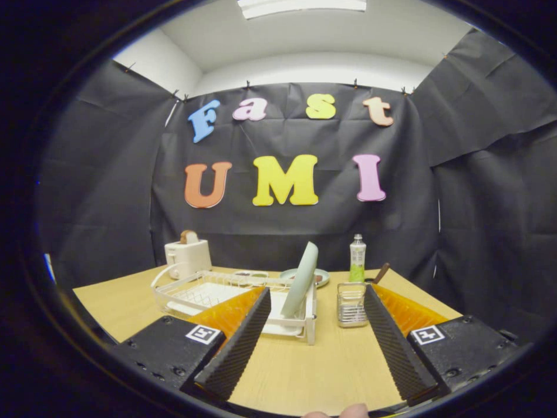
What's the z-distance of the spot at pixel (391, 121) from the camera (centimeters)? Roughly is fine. 92
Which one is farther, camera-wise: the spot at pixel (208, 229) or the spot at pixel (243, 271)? spot at pixel (208, 229)
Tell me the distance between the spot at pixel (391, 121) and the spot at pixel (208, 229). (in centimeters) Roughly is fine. 135
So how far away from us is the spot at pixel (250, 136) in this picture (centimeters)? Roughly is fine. 105
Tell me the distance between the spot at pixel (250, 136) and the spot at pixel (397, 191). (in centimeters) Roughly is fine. 93
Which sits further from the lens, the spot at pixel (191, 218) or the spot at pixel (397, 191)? spot at pixel (191, 218)
